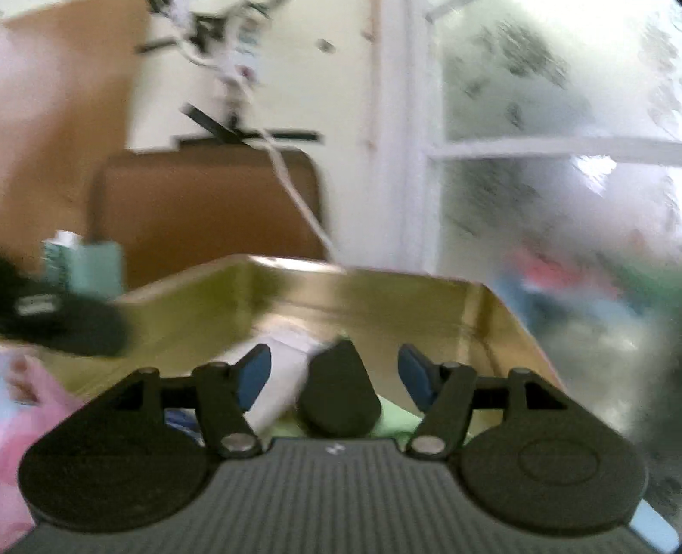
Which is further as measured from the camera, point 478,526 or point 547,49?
point 547,49

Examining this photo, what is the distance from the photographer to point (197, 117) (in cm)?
39.1

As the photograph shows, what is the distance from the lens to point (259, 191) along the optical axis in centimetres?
42.4

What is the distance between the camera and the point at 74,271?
309 mm

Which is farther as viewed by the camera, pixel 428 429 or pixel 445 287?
pixel 445 287

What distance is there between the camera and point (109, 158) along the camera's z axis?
34.8cm

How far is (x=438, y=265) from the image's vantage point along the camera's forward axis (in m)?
0.476

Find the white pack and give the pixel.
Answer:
[277, 385]

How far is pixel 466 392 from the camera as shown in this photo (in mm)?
73

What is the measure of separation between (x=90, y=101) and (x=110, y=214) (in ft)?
0.601

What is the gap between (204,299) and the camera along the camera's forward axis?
0.321 metres

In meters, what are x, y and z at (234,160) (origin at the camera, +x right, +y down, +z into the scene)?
(-0.149, -0.164, 0.408)

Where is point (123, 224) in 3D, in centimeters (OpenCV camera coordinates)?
(-30.4, -7.3, 36.5)

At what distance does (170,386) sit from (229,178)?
38.8 cm

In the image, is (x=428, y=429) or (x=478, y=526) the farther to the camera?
(x=428, y=429)

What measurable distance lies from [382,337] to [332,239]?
21.8 cm

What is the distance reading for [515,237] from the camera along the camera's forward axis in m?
0.325

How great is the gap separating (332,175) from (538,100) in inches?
12.92
